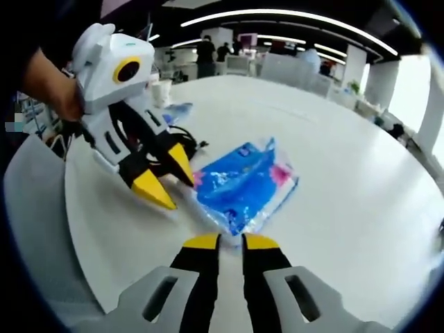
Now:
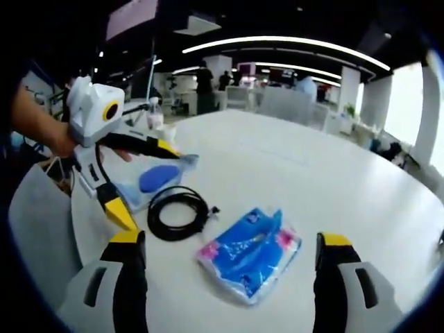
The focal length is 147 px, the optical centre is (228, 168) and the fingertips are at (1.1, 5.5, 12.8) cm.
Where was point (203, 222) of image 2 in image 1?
[189, 156]
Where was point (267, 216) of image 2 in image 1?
[260, 150]
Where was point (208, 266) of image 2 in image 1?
[189, 195]
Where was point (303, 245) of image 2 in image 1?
[300, 185]
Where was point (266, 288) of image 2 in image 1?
[255, 227]
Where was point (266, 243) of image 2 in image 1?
[258, 174]
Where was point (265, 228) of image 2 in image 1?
[257, 161]
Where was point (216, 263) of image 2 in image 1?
[198, 192]
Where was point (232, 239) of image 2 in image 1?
[218, 170]
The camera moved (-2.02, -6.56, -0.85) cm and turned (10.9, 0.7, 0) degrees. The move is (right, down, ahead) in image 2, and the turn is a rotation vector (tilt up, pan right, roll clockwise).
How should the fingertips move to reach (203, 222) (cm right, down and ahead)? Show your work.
Same point in image 1: (189, 156)
Lens distortion: too large to triangulate
Depth: about 22.2 cm
Right of the camera: about -4.0 cm
Down from the camera: about 8.6 cm
From the fingertips = (right, down, depth) - fingertips = (-4.0, 8.6, 22.2) - (1.1, 5.5, 12.8) = (-5.1, 3.1, 9.4) cm
Between the fingers? no
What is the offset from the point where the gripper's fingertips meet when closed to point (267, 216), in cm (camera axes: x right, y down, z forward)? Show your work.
Same point in image 1: (260, 150)
Lens distortion: too large to triangulate
Depth: about 23.2 cm
Right of the camera: about 6.5 cm
Down from the camera: about 7.9 cm
From the fingertips = (right, down, depth) - fingertips = (6.5, 7.9, 23.2) - (1.1, 5.5, 12.8) = (5.4, 2.4, 10.4) cm
Between the fingers? no
